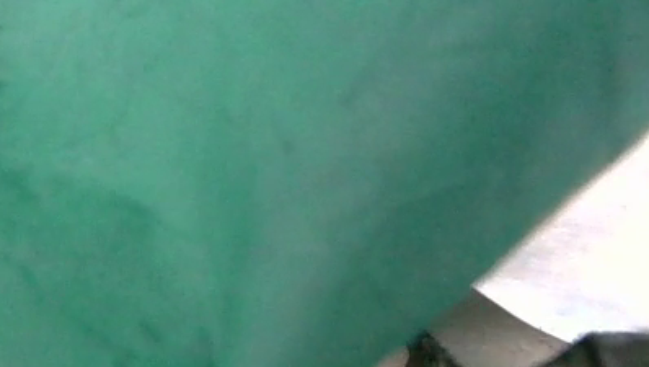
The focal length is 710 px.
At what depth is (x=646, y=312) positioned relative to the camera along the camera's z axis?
0.599 m

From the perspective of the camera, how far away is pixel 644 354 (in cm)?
3.4

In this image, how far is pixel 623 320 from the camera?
0.639 metres

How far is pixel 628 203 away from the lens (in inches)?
19.54

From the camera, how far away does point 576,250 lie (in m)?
0.564

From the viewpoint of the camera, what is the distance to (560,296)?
2.071 ft
